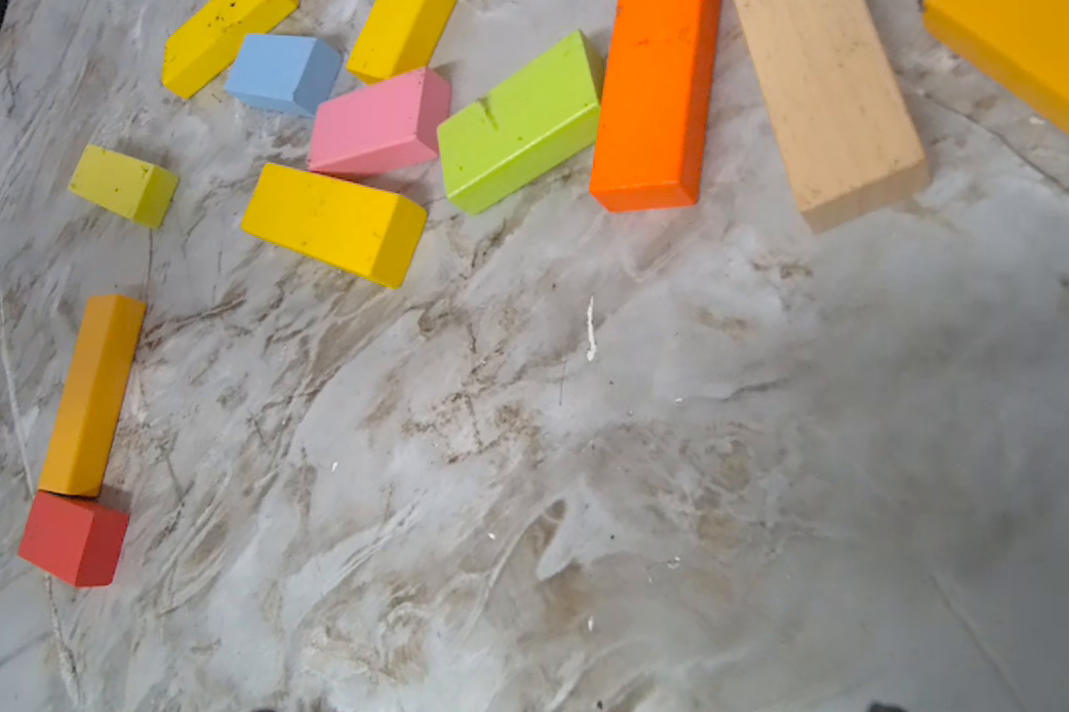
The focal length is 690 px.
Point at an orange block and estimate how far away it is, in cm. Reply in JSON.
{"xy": [657, 68], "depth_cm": 19.8}
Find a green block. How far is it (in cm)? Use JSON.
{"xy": [526, 128], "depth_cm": 21.9}
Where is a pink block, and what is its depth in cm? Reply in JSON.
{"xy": [377, 123], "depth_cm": 25.9}
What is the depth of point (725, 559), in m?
0.169
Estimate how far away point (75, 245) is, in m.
0.407
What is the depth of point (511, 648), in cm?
19.4
